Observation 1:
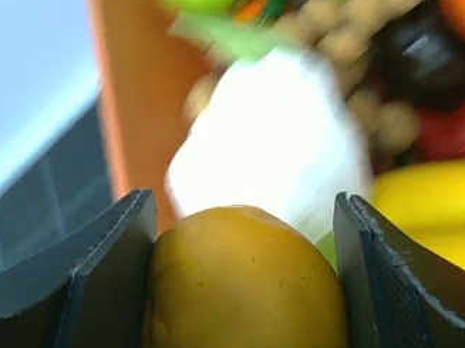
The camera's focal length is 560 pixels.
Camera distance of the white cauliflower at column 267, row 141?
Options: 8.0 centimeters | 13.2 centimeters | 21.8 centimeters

21.8 centimeters

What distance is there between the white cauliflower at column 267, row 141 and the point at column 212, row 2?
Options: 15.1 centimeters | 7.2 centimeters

15.1 centimeters

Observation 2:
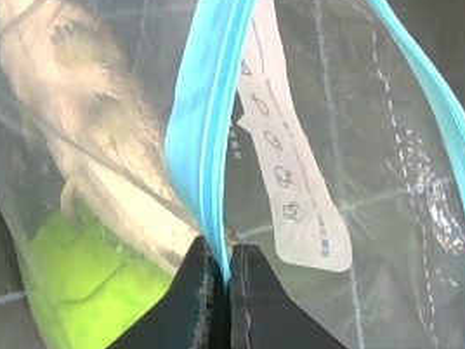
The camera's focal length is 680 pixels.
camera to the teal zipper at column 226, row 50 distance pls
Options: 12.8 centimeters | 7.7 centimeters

12.8 centimeters

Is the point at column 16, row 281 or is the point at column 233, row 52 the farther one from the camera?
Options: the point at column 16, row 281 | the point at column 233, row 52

the point at column 16, row 281

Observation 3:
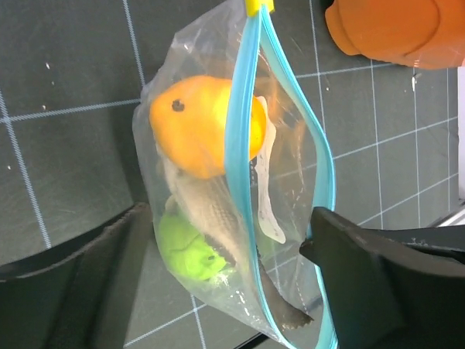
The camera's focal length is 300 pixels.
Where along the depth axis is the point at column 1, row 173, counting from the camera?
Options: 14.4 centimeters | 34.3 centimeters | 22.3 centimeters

22.3 centimeters

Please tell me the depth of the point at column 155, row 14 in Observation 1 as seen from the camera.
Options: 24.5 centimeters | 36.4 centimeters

36.4 centimeters

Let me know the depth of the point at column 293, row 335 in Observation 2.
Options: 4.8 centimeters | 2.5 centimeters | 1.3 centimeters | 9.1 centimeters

9.1 centimeters

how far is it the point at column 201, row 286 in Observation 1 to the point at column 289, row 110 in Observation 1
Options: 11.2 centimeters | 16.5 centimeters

11.2 centimeters

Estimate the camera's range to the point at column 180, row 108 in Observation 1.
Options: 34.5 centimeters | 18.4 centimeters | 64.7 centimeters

34.5 centimeters

